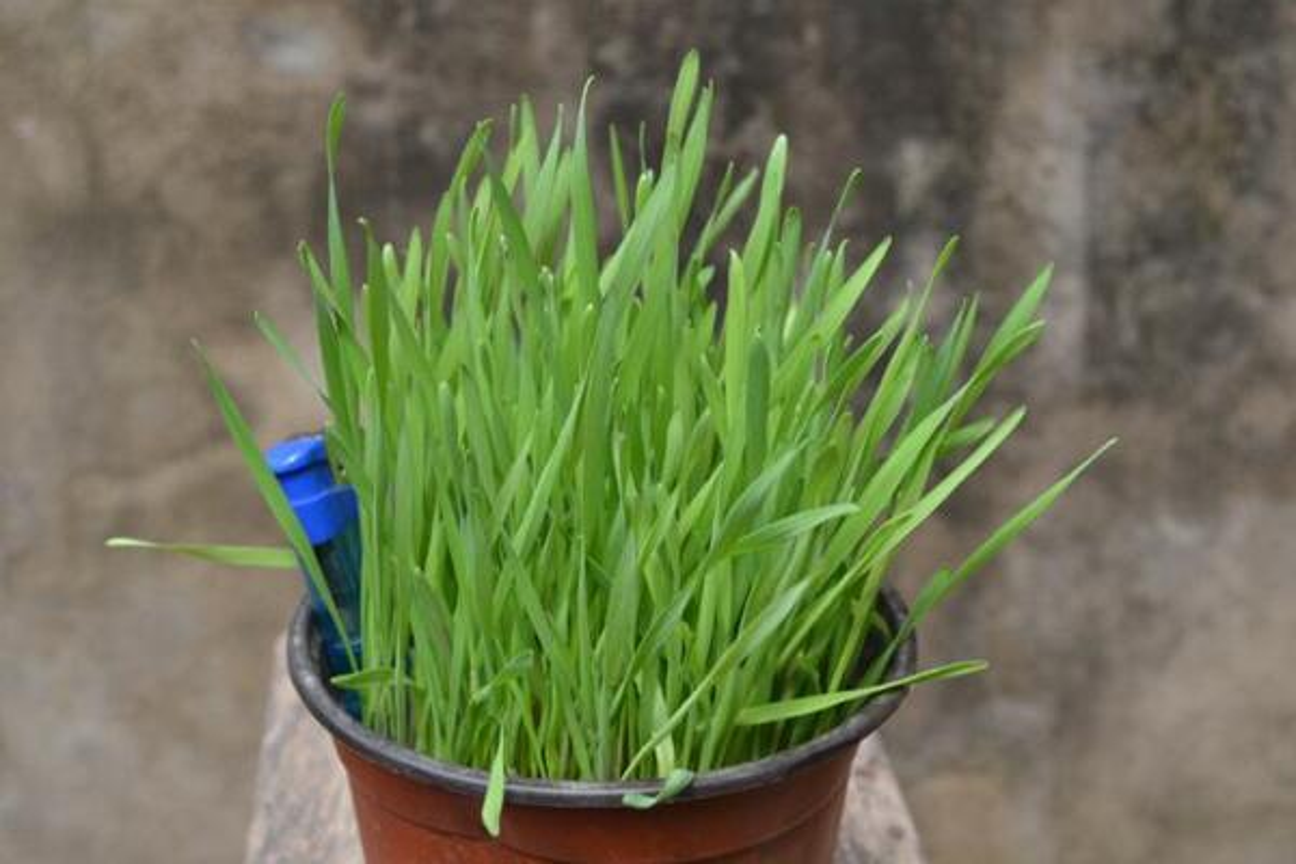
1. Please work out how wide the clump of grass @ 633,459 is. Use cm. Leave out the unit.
17.2
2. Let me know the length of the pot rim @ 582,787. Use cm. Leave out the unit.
11.4
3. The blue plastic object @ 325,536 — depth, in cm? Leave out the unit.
58.1
